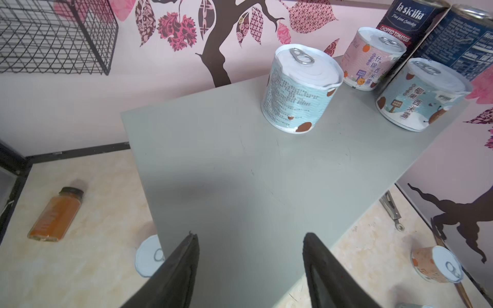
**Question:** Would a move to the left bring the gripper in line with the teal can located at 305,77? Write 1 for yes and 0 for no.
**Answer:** 0

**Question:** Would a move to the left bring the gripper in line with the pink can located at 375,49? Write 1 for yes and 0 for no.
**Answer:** 0

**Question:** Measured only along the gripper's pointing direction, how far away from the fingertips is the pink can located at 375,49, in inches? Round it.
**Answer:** 8 inches

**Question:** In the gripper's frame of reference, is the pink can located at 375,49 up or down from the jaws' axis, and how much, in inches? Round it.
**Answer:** 4 inches up

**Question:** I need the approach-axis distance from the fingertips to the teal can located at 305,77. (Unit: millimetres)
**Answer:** 113 millimetres

